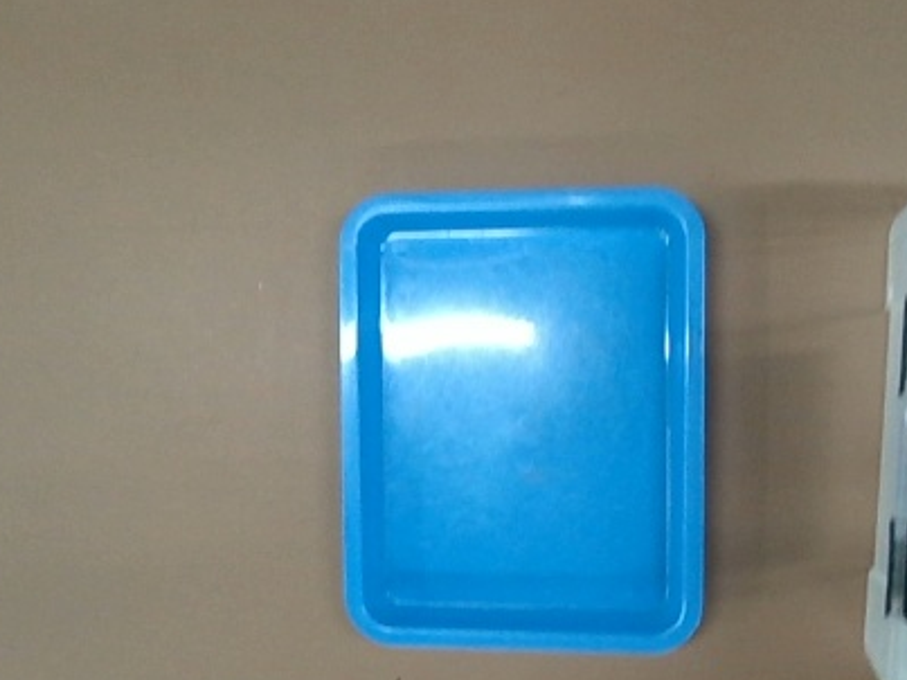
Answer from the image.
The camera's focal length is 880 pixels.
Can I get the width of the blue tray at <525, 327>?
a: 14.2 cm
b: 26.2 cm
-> b
